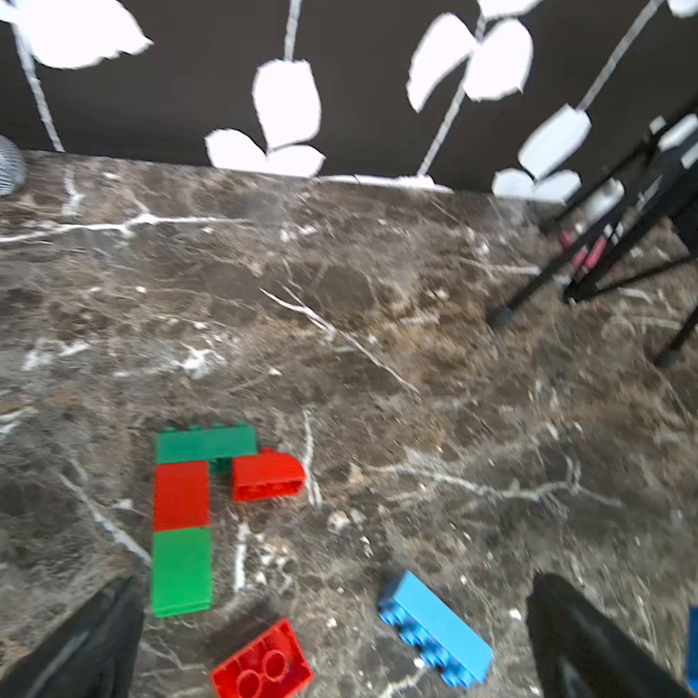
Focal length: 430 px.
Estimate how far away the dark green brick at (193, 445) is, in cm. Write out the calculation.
Real span ≈ 6.4 cm
Edge pixels: (156, 448), (256, 441)
Apparent span = √((256 − 156)² + (448 − 441)²) = 100 px
Depth = focal length × real span / apparent span = 430 × 6.4 / 100 = 27.5 cm
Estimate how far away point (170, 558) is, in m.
0.245
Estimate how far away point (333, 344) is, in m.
0.394
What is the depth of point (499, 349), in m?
0.441
